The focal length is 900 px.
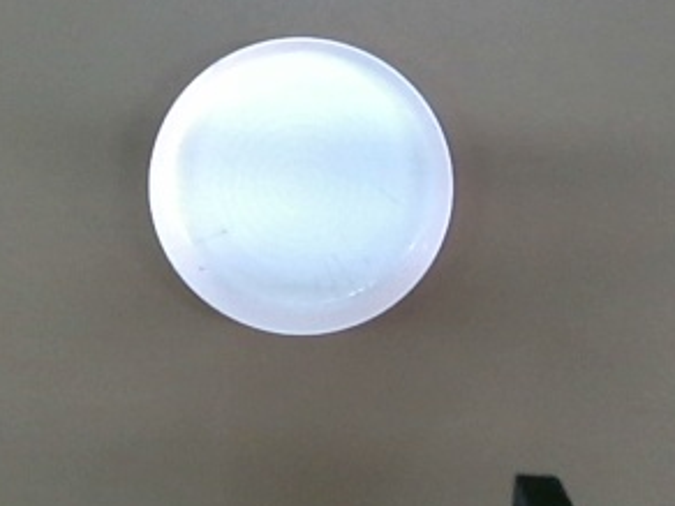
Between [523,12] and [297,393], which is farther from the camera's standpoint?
[297,393]

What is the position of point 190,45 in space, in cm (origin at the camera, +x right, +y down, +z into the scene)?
(-9.0, -12.8, 53.8)

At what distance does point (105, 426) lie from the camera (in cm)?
60.0

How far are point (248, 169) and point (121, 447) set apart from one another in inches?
8.15

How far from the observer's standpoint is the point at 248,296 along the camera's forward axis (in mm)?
568

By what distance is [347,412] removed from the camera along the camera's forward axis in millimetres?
598

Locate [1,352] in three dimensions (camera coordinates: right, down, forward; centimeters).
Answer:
(-22.1, 6.4, 58.8)

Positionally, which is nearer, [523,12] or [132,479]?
[523,12]

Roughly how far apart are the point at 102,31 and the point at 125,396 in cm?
23.7

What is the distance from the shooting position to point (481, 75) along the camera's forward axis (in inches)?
21.40

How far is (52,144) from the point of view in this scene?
55.4 centimetres

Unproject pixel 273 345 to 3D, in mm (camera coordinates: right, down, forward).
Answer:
(-42, 59, 587)

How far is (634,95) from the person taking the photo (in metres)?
0.547

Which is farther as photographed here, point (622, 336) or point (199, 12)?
point (622, 336)

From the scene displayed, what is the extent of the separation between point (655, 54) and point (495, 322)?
7.64 inches

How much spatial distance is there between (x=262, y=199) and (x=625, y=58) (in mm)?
239

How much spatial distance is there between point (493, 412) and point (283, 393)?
0.452ft

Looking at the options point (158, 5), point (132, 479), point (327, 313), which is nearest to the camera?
point (158, 5)

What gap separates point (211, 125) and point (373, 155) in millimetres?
101

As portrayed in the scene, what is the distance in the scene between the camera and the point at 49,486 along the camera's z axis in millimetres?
611

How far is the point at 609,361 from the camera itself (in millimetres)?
590

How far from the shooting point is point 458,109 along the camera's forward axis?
0.549m

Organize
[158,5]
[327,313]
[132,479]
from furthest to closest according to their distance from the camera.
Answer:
1. [132,479]
2. [327,313]
3. [158,5]
